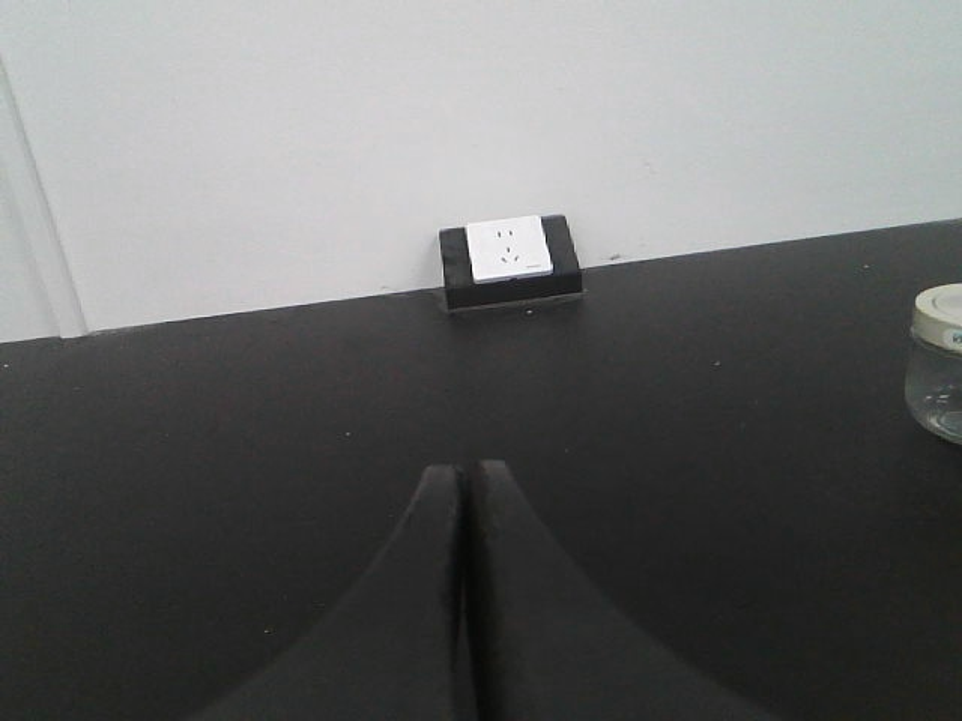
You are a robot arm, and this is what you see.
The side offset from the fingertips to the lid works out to 27.4 cm to the right.
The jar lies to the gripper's right.
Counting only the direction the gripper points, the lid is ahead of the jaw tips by 28.7 cm.
